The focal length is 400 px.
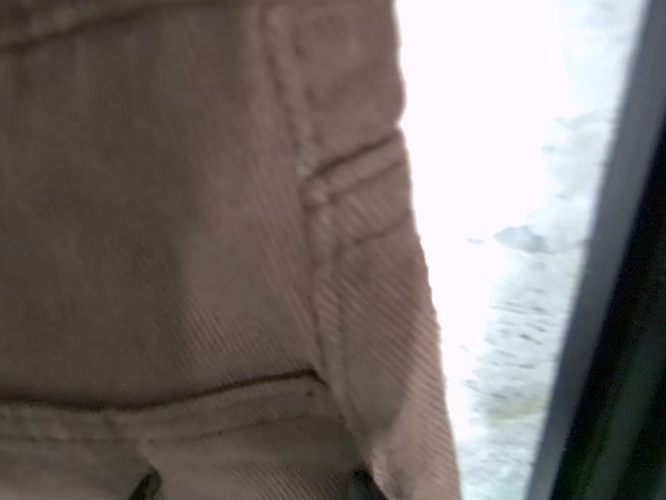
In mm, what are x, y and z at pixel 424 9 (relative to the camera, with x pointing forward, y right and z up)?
(65, 13, 33)

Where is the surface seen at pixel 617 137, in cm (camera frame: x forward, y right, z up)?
(7.7, 4.5, 1.7)

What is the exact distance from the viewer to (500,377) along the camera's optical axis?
0.302 ft

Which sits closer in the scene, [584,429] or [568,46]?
[568,46]

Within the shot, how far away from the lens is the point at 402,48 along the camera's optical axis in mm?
67

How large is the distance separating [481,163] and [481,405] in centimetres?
5.0

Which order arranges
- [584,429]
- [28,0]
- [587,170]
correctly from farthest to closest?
1. [584,429]
2. [587,170]
3. [28,0]

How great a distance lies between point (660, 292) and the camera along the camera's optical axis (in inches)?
3.46

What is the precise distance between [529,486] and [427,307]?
0.057 meters

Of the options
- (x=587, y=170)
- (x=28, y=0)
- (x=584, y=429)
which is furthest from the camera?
(x=584, y=429)

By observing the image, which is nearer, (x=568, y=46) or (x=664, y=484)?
(x=568, y=46)

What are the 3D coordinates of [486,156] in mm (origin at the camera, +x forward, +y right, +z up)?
(75, 25, 14)

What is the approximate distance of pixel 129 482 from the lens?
81 mm

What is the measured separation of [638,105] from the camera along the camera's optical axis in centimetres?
7.6

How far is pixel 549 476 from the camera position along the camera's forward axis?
0.105 metres

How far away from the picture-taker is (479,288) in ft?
0.274

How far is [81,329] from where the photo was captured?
0.073m

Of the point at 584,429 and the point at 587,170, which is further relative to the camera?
the point at 584,429

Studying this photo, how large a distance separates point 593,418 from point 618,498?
0.022m

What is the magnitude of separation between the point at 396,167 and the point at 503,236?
24 mm

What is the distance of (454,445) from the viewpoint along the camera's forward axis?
95mm
